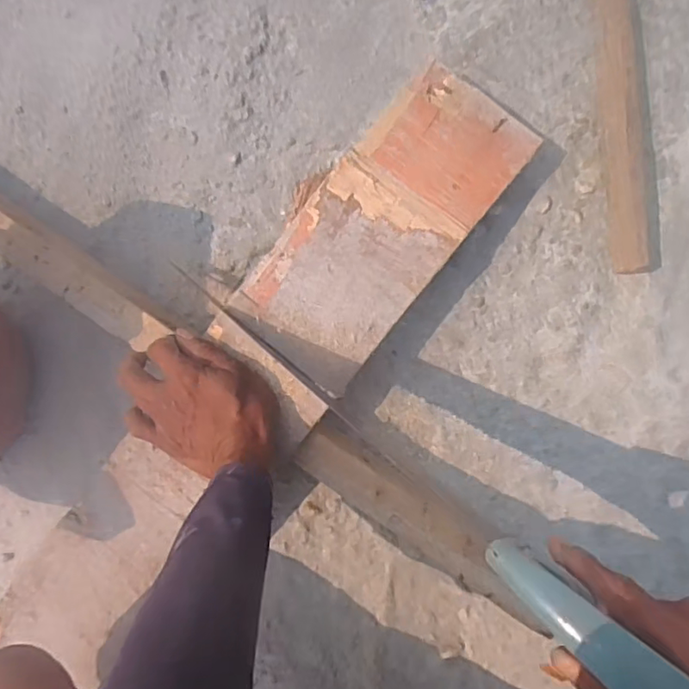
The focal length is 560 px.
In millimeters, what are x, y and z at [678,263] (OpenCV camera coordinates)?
(317, -77, 534)

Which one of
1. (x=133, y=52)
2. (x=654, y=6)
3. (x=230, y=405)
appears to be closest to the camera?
(x=230, y=405)

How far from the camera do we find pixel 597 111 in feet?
1.756

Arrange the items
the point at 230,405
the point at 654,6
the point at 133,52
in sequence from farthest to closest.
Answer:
the point at 133,52
the point at 654,6
the point at 230,405

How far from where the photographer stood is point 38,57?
611 mm

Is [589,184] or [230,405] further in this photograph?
[589,184]

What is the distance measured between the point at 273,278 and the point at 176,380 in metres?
0.123

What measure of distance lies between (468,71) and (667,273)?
274mm

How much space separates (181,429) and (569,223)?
40.8 cm

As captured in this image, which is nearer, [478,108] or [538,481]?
[478,108]

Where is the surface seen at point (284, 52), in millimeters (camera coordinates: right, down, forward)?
(-61, -297, 570)

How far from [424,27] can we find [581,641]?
0.533m

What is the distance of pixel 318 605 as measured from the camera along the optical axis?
0.590 meters

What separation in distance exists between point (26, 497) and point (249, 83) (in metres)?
0.511

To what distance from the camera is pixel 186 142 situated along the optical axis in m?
0.588

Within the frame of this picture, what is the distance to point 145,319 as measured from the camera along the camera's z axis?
1.761 feet

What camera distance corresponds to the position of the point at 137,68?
23.19 inches

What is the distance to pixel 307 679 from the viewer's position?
59.2 centimetres

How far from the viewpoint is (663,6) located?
532 mm

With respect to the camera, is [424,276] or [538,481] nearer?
[424,276]

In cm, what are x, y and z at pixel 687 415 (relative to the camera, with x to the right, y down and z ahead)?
(32.9, 6.8, 53.7)

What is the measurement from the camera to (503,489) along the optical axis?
564 mm

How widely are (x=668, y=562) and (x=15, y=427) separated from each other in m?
0.699
